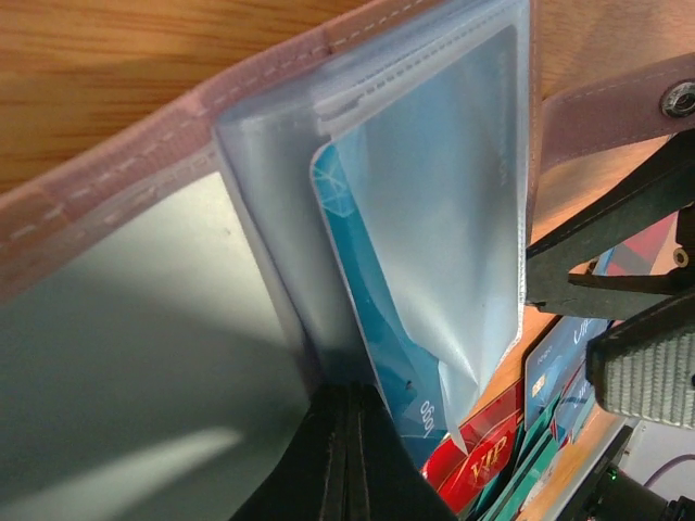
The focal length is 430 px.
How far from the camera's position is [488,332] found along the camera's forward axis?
108mm

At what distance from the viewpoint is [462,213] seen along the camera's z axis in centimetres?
8.3

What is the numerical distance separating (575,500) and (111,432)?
1.691 ft

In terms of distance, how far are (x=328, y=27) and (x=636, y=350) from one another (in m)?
0.076

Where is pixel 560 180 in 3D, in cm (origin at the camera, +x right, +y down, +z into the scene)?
(7.2, -2.6, 14.1)

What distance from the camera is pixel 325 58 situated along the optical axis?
0.063 m

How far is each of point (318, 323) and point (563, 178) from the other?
0.111 m

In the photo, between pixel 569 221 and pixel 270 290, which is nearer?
pixel 270 290

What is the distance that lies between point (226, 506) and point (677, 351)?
0.290ft

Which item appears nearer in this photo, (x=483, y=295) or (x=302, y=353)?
(x=302, y=353)

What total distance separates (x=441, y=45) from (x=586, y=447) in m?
0.452

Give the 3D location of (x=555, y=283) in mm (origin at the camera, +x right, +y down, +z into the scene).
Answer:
(59, 7, 118)

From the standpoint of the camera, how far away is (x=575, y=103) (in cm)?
11.2

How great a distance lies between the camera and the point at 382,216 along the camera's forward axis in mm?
66

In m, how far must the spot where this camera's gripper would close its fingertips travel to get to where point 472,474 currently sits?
0.118

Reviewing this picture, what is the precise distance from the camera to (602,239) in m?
0.113

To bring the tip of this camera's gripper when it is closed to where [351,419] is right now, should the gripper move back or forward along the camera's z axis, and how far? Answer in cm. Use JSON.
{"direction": "back", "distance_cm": 2.1}

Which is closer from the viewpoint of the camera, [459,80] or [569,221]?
[459,80]

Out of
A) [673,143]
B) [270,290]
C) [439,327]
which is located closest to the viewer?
[270,290]

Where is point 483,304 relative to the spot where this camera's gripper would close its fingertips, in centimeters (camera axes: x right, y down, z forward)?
(3.3, -2.3, 0.6)

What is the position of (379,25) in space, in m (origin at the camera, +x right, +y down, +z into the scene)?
(0.006, -0.039, 0.070)

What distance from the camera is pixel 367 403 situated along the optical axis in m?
0.081

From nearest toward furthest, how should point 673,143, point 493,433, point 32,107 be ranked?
point 32,107 → point 673,143 → point 493,433

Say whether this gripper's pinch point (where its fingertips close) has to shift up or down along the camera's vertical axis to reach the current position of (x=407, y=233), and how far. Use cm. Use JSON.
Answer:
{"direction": "up", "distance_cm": 3.8}

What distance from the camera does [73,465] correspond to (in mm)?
58

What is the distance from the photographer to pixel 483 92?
76mm

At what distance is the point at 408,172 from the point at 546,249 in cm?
6.6
